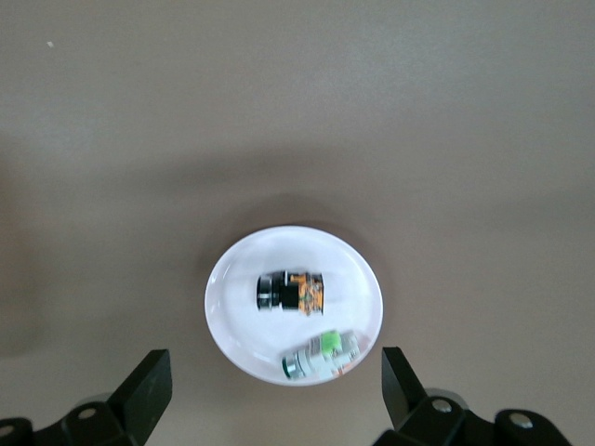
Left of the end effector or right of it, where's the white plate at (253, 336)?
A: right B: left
B
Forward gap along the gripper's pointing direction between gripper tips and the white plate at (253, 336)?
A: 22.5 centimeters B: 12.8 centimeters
A
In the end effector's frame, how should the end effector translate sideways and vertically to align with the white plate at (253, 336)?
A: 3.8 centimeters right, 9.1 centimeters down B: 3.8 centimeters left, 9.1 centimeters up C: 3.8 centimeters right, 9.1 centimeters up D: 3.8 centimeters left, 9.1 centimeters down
D
